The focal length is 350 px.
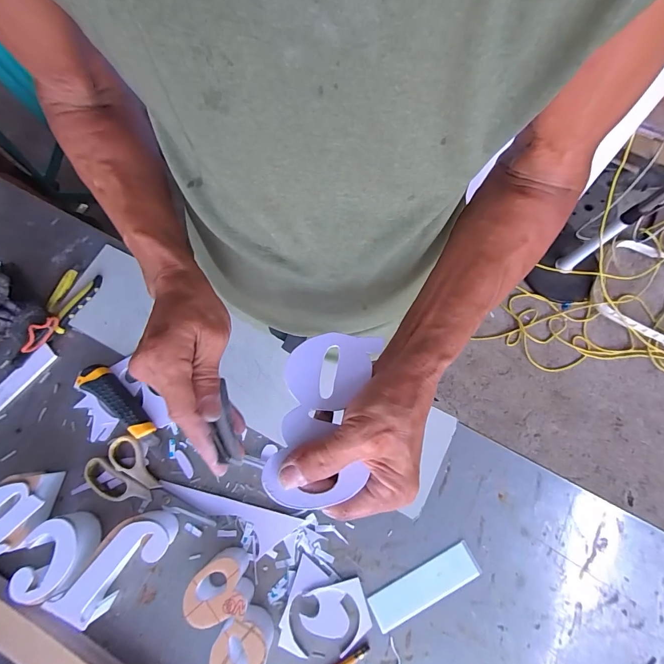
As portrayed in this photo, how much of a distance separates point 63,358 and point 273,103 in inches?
20.42

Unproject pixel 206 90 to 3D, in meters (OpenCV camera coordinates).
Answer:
(-0.070, -0.134, 0.195)

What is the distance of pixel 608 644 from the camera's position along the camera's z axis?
15.55 inches

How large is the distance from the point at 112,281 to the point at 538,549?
70.1 cm

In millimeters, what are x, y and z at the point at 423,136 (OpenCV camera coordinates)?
(58, -124, 223)

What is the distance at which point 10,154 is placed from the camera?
1.270 m

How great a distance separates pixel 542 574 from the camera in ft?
1.375

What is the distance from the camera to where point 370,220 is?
28.0 centimetres

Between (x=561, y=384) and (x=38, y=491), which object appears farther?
(x=561, y=384)

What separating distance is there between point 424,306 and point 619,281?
4.663 ft

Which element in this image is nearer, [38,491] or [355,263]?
[355,263]

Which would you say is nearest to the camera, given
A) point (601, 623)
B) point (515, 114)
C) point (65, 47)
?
point (515, 114)

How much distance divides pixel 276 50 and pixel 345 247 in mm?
139

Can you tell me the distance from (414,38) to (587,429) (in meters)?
1.376

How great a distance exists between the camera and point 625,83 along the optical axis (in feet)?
0.671

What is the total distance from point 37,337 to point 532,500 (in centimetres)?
71.6

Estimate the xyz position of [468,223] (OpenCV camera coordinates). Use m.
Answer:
(0.121, -0.096, 0.312)

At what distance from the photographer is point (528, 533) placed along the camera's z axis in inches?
17.02

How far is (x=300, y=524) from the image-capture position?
0.443 m

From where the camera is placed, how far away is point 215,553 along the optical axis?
442mm

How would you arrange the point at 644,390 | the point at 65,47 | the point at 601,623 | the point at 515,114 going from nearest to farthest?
1. the point at 515,114
2. the point at 65,47
3. the point at 601,623
4. the point at 644,390

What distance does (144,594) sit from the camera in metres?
0.432

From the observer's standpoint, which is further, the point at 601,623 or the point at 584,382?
the point at 584,382
